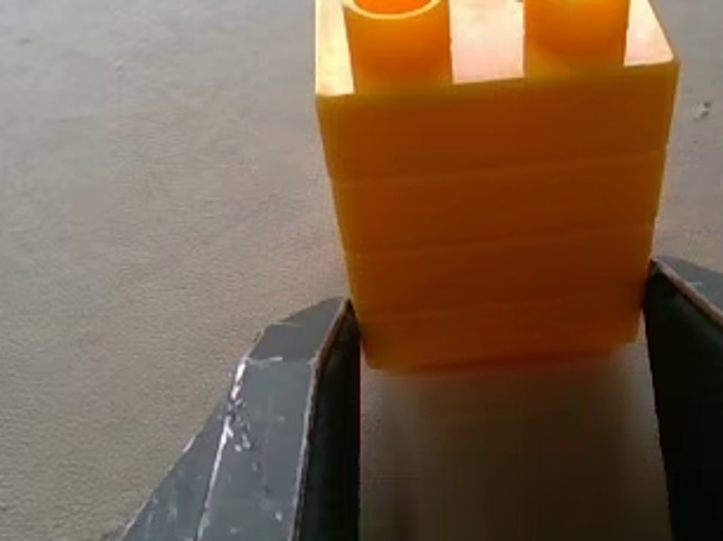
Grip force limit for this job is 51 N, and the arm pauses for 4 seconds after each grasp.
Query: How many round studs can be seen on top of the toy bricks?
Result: Two studs
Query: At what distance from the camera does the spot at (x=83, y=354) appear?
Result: 11.8cm
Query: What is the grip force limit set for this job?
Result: 51 N
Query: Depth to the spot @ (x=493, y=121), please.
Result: 9.0cm
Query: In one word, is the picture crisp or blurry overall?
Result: Blurry
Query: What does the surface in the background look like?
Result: Plain, greyish and lightly textured
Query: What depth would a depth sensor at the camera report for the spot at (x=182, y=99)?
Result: 15.6cm
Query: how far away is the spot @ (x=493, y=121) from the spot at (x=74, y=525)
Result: 6.1cm
